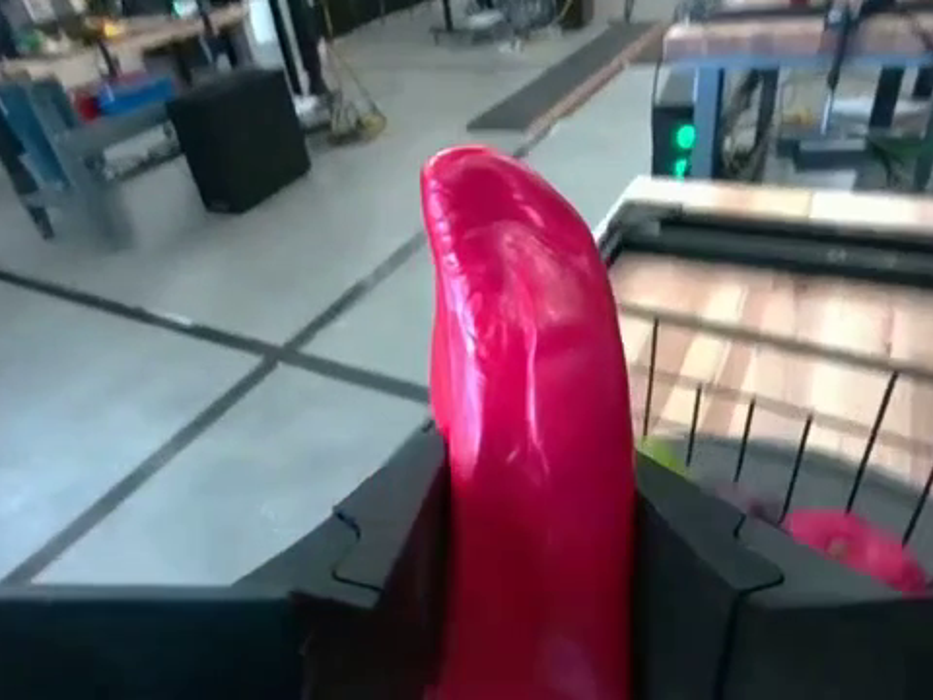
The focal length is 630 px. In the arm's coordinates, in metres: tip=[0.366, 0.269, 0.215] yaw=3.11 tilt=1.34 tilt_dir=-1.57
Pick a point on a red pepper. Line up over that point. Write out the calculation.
Red pepper: at (525, 350)
Spot straight below the gripper: (528, 465)
Offset right in the picture: about 0.002 m
Offset up in the picture: about -0.009 m, ignoring height (the point only appears above the landing spot because of the viewpoint)
Picture right, in the arm's axes = (cos(yaw), sin(yaw)) = (cos(3.11), sin(3.11)) = (-1.000, 0.032)
Picture up, in the arm's axes = (-sin(yaw), cos(yaw)) = (-0.032, -1.000)
Move = offset right * picture right + offset up * picture up = 0.002 * (-1.000, 0.032) + (-0.009) * (-0.032, -1.000) = (-0.002, 0.009) m
New position = tip + move = (0.366, 0.269) + (-0.002, 0.009) = (0.364, 0.278) m
Length of the move = sqrt((-0.002)^2 + 0.009^2) = 0.009 m
Lined up before moving (within 0.02 m)? 0.009 < 0.02, so yes
